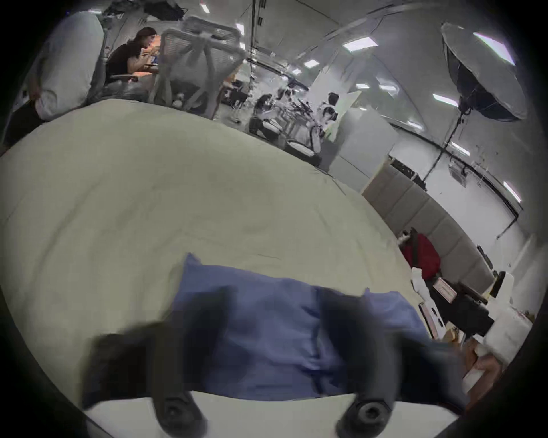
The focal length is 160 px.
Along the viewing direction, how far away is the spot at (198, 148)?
Around 41.1 centimeters.
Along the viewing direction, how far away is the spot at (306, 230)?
Around 36.4 centimeters.
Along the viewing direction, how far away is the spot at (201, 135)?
Around 50.1 centimeters.
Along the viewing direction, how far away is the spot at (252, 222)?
Around 29.3 centimeters.
